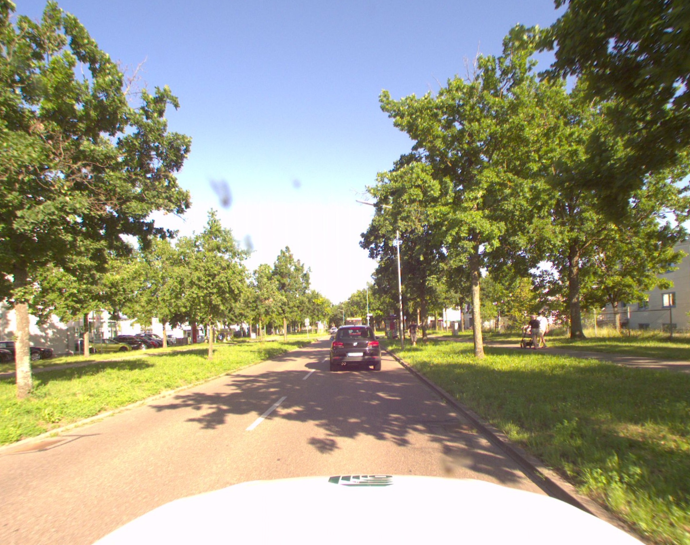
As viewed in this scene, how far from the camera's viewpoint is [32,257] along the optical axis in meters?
9.51

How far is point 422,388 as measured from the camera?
9432mm

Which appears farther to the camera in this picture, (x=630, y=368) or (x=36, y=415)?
(x=630, y=368)

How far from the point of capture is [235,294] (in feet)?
79.1

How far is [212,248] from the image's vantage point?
2186 cm

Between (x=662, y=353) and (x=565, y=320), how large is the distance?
64.2 ft

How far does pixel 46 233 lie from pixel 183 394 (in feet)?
15.9

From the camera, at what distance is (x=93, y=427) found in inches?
270

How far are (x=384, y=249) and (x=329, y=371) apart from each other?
571 inches

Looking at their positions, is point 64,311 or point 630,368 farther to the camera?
point 64,311

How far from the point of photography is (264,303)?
111ft

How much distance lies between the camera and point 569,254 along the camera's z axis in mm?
21631

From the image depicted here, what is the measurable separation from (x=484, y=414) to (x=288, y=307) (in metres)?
38.7

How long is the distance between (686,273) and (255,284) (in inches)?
1312

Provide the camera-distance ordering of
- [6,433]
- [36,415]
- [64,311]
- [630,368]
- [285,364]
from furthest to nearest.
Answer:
[64,311]
[285,364]
[630,368]
[36,415]
[6,433]

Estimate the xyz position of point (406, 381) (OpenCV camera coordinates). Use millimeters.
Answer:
(1754, 3050, 10720)

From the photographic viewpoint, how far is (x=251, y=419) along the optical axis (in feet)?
21.5

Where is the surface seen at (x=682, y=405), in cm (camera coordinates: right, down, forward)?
(521, 202, 569)

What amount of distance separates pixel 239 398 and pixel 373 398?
3162 millimetres

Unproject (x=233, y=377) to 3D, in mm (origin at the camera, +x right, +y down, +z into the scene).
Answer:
(-4016, 3740, 13882)

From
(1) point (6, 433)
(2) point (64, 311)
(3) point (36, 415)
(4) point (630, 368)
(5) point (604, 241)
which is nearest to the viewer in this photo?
(1) point (6, 433)

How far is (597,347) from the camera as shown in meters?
16.0

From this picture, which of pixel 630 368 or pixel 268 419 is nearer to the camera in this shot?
pixel 268 419
